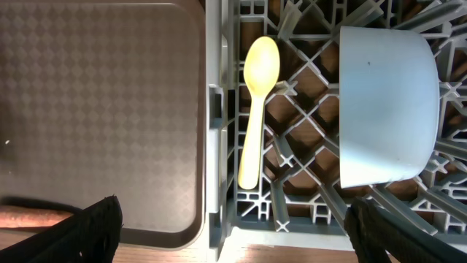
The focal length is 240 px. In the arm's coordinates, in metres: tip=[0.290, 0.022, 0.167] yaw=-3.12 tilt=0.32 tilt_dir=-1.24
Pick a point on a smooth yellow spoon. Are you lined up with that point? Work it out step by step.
Smooth yellow spoon: pixel (261, 63)
Where the gripper would land: (246, 146)
Gap right in the image ≈ 0.014 m
Gap up in the image ≈ 0.080 m
Image right, in the arm's axes = (cos(yaw), sin(yaw)) = (cos(-3.12), sin(-3.12)) = (-1.000, -0.022)
Image up, in the arm's axes = (-sin(yaw), cos(yaw)) = (0.022, -1.000)
Move = gap right × image right + gap up × image up = 0.014 × (-1.000, -0.022) + 0.080 × (0.022, -1.000) = (-0.012, -0.080) m
New position = tip + move = (0.290, 0.022) + (-0.012, -0.080) = (0.278, -0.058) m
Distance to move = √((-0.012)² + (-0.080)²) = 0.081 m
Lined up (within 0.02 m)? 0.081 ≥ 0.02, so no
